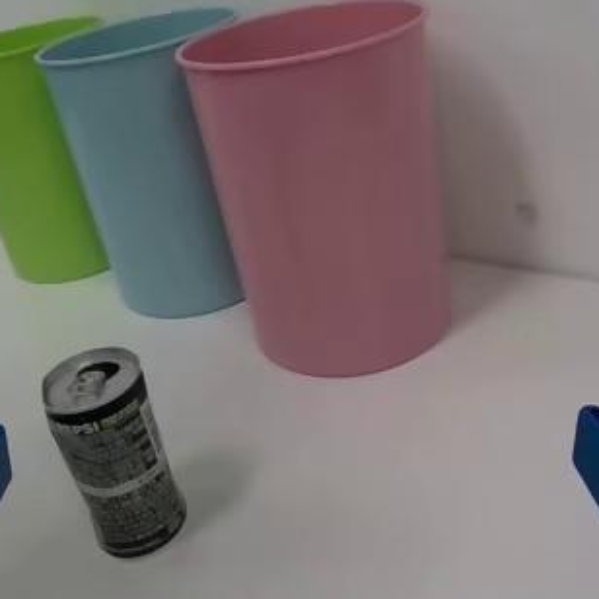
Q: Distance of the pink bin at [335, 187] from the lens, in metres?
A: 0.462 m
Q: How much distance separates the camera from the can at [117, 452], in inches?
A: 14.9 in
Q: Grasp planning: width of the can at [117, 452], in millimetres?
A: 49 mm
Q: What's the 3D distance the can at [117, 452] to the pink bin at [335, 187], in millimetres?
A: 195 mm
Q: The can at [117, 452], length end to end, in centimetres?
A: 11.2 cm
